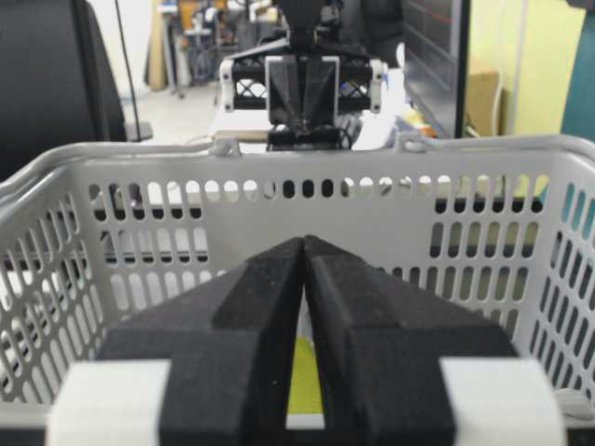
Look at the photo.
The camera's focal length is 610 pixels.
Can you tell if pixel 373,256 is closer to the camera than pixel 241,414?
no

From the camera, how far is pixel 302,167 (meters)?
Along the camera's viewing axis, pixel 302,167 is 0.410 m out.

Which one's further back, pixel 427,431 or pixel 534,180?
In this photo, of pixel 427,431 and pixel 534,180, the more distant one is pixel 534,180.

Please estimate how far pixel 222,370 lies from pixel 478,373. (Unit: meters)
A straight line from pixel 222,370 to pixel 478,373 would be 0.033 m long.

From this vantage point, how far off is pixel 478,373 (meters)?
The estimated depth of pixel 478,373 from the camera is 0.078 m.

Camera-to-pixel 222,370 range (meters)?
Along the camera's viewing axis, pixel 222,370 is 0.079 m out.

